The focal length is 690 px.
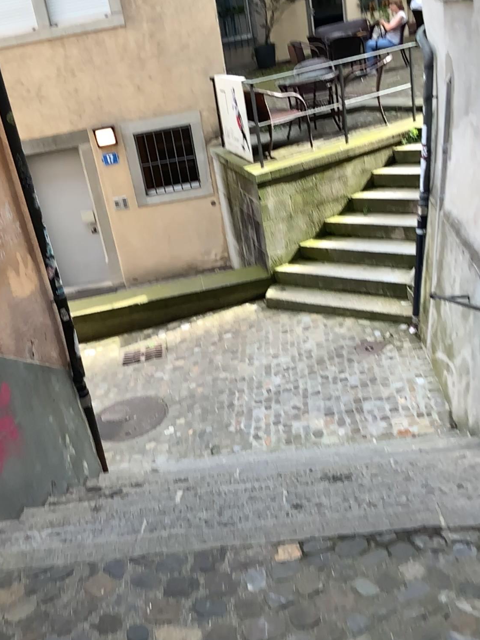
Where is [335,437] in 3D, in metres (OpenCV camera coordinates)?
(0.62, 0.77, 4.53)

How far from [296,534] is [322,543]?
0.29 ft

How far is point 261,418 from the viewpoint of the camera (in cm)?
495

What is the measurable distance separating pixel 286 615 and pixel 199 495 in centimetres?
116

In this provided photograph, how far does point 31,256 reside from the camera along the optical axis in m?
4.20

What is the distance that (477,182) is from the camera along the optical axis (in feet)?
14.2

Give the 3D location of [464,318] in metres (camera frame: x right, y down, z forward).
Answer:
(1.40, -0.01, 4.33)

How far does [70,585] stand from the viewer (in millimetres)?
2200

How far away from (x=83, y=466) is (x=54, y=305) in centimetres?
109

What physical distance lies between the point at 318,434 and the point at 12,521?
2230 mm

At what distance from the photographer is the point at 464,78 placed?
4.32 metres

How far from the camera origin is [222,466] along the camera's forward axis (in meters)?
3.72

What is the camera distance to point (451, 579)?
6.67 feet

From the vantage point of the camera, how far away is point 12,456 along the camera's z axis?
3.43 m

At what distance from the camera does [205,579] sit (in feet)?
7.05

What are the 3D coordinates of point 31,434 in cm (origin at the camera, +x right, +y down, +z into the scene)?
(-114, 63, 375)
